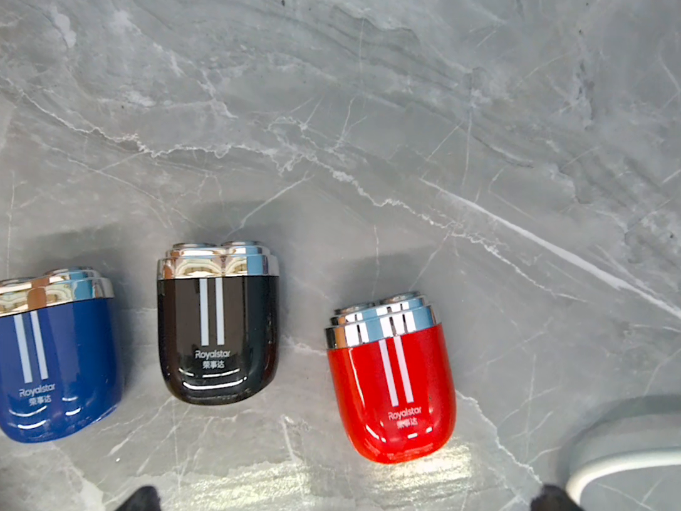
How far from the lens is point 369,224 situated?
9.03 inches

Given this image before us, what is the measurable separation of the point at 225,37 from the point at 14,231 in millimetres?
148

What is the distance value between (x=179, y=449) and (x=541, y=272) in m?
0.210

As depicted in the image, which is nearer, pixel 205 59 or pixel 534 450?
pixel 534 450

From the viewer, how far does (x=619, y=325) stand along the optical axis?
0.742ft

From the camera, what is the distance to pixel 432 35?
0.244 m

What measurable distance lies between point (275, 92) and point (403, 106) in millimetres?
72

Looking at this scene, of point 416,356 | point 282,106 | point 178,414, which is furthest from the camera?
point 282,106

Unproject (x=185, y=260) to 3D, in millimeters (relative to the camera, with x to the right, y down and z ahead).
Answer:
(-70, 2, 192)

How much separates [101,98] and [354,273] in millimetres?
164

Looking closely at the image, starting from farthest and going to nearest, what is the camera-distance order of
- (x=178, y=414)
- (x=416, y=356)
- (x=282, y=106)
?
(x=282, y=106) > (x=178, y=414) > (x=416, y=356)

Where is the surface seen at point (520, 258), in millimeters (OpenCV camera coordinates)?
(99, 1, 229)

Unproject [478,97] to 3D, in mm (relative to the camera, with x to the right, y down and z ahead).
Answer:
(79, -83, 240)

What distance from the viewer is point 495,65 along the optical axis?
0.243m

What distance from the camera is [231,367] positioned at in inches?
7.35

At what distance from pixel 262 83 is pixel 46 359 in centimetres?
16.5

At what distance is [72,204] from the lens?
22.6 cm

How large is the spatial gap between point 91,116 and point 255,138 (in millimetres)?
89

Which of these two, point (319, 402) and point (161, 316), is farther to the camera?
point (319, 402)

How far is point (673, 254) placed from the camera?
23.2 centimetres

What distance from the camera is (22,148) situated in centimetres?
22.9

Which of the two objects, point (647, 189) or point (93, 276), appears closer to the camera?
point (93, 276)

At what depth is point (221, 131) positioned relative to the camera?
0.766 feet
